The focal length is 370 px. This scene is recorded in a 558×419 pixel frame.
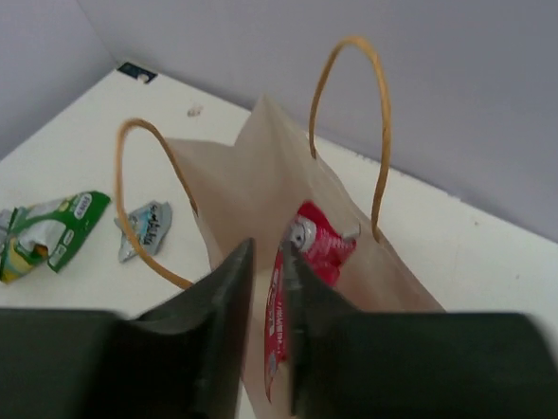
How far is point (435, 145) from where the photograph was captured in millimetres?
472

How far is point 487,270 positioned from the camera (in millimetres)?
450

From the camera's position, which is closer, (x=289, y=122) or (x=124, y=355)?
(x=124, y=355)

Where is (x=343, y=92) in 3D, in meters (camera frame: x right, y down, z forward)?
(0.088, -0.160, 0.506)

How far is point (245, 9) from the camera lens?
0.50 metres

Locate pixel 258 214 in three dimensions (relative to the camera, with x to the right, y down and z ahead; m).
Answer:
(-0.021, 0.005, 0.368)

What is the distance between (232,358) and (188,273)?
0.45 meters

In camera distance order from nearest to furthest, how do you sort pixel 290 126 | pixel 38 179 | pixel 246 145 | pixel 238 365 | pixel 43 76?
pixel 238 365, pixel 290 126, pixel 246 145, pixel 38 179, pixel 43 76

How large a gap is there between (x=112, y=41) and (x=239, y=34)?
15.90 inches

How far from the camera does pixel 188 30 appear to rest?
61.7 cm

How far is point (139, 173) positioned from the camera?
2.075ft

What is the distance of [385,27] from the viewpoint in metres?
0.39

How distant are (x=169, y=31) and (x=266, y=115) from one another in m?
0.48

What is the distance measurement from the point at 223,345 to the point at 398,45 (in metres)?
0.41

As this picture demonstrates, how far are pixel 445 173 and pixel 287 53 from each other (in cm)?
27.3

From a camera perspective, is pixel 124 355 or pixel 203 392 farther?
pixel 203 392

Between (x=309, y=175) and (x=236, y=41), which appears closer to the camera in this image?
(x=309, y=175)

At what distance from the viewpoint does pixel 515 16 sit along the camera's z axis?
307 millimetres

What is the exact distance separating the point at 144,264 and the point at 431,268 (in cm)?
39.1

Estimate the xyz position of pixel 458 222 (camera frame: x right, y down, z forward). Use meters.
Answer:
(0.240, 0.017, 0.492)

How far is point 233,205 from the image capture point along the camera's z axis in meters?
0.34

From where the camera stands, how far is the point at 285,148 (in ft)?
0.99

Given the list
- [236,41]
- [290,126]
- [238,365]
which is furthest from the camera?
[236,41]
